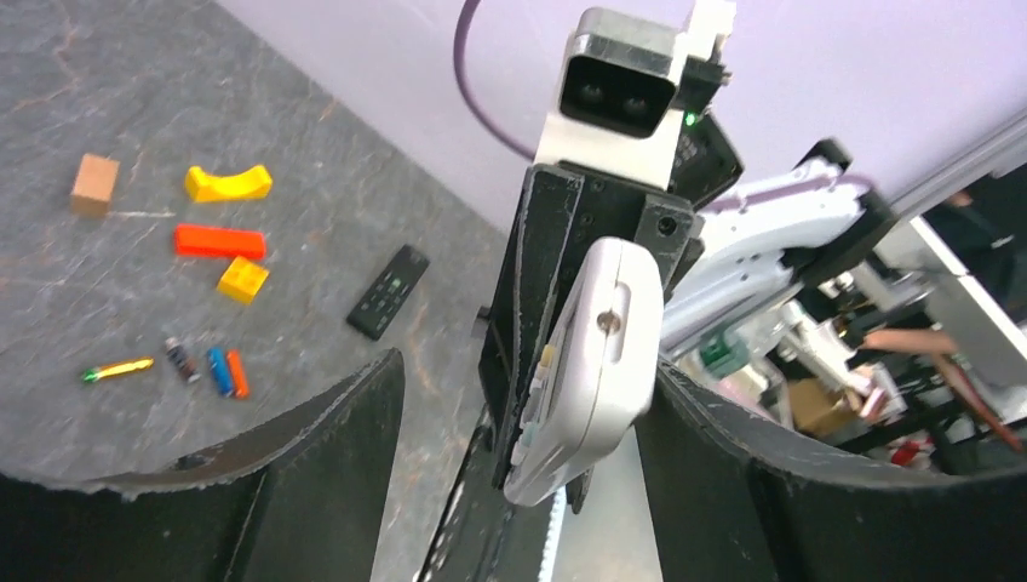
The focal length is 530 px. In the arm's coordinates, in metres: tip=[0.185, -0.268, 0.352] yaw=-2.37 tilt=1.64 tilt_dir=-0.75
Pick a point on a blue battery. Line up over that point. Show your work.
Blue battery: pixel (216, 354)
Spot straight below the gripper: below the picture
Gap right in the picture ≈ -0.078 m
Gap up in the picture ≈ 0.178 m
Picture right, in the arm's axes = (cos(yaw), sin(yaw)) = (cos(-2.37), sin(-2.37)) = (-0.717, -0.697)
Picture up, in the arm's axes = (-sin(yaw), cos(yaw)) = (0.697, -0.717)
Move = gap right × picture right + gap up × picture up = -0.078 × (-0.717, -0.697) + 0.178 × (0.697, -0.717) = (0.180, -0.073) m
Goal = tip + move = (0.185, -0.268) + (0.180, -0.073) = (0.365, -0.341) m
Length of the move = √(0.180² + (-0.073)²) = 0.194 m
Already lined up (within 0.02 m)? 0.194 ≥ 0.02, so no
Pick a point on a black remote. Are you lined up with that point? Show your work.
Black remote: pixel (372, 314)
Spot straight below the gripper: below the picture
Gap right in the picture ≈ 0.041 m
Gap up in the picture ≈ 0.285 m
Picture right, in the arm's axes = (cos(yaw), sin(yaw)) = (cos(-2.37), sin(-2.37)) = (-0.717, -0.697)
Picture up, in the arm's axes = (-sin(yaw), cos(yaw)) = (0.697, -0.717)
Move = gap right × picture right + gap up × picture up = 0.041 × (-0.717, -0.697) + 0.285 × (0.697, -0.717) = (0.169, -0.233) m
Goal = tip + move = (0.185, -0.268) + (0.169, -0.233) = (0.354, -0.501) m
Length of the move = √(0.169² + (-0.233)²) = 0.288 m
Lined up (within 0.02 m)? 0.288 ≥ 0.02, so no
